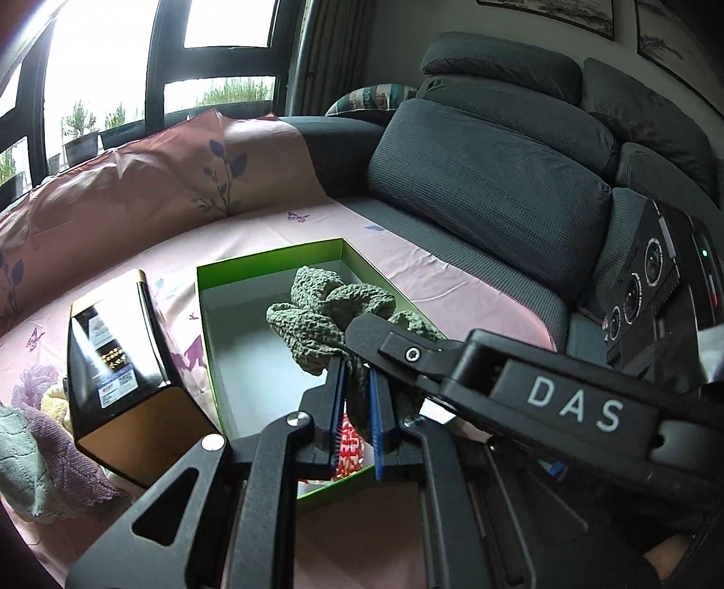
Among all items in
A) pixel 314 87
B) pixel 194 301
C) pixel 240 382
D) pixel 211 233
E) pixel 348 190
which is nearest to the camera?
pixel 240 382

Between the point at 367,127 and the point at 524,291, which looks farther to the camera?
the point at 367,127

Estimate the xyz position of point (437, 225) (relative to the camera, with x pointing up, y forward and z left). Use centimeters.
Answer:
(18.3, 68.1, -19.3)

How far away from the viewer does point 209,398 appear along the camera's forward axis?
227mm

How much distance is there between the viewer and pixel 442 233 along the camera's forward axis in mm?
653

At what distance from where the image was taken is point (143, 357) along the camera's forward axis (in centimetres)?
12.3

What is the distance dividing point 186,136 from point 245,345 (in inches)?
19.45

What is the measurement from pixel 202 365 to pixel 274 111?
54.85 inches

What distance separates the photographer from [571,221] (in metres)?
0.474

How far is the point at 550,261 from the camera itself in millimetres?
511

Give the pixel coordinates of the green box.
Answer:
(206, 317)

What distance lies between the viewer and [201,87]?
2.643 feet

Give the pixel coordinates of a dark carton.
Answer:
(118, 376)

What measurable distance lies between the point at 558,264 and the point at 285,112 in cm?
132.5

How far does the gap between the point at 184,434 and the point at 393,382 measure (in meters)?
0.147

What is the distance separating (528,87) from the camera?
1.787ft

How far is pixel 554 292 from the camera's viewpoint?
1.744 ft

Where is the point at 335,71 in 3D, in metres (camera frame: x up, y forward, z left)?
(1.008, 0.937, 0.121)

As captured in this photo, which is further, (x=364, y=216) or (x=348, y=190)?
(x=348, y=190)
